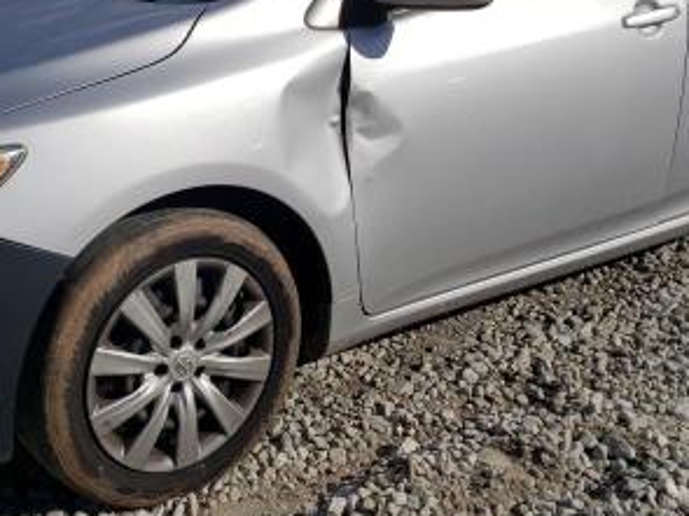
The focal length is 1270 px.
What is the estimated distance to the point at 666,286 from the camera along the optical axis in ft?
15.0

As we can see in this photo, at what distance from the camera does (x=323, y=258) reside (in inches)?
124

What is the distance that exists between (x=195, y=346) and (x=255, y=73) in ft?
2.14

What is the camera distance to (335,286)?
10.5ft

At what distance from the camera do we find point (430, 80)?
10.6 ft

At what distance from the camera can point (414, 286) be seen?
11.2 feet

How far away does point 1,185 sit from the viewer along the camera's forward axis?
258 centimetres

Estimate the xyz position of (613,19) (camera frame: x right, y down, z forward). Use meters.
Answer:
(0.76, -0.68, 3.64)

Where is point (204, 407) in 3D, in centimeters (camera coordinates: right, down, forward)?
(-33, 35, 304)

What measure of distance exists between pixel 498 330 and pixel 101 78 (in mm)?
1838

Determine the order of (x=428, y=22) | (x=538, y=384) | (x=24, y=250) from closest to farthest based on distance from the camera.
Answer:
(x=24, y=250)
(x=428, y=22)
(x=538, y=384)

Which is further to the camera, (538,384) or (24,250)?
(538,384)

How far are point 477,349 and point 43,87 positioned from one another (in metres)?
1.80

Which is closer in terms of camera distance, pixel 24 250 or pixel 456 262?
pixel 24 250

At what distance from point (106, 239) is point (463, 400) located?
1356mm

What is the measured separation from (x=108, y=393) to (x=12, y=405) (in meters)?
0.25

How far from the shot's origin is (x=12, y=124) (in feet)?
8.56

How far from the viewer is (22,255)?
261 cm

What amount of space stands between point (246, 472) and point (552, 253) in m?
1.14

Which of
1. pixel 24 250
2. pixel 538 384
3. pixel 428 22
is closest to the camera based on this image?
pixel 24 250

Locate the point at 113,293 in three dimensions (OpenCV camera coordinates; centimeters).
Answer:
(-50, 8, 274)

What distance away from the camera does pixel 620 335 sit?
4.17 meters

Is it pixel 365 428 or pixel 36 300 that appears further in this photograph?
pixel 365 428
